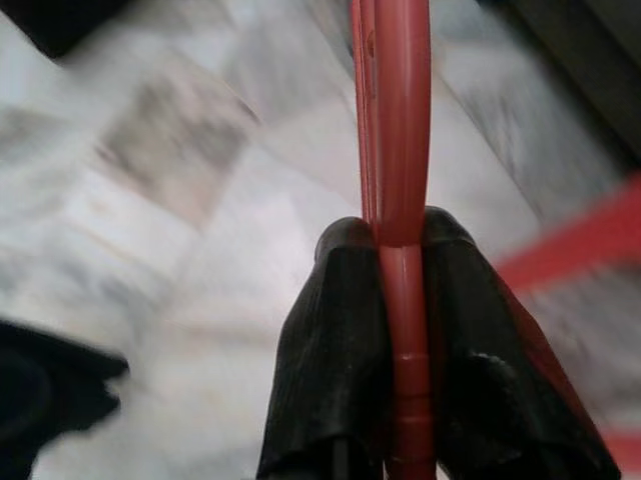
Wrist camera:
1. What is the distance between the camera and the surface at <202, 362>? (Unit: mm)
about 674 mm
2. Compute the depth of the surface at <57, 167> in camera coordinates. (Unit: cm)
about 83.9 cm
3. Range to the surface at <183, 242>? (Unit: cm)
about 76.6 cm
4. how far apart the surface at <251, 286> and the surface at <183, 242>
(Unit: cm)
about 16.3 cm
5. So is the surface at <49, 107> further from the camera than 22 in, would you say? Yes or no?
yes
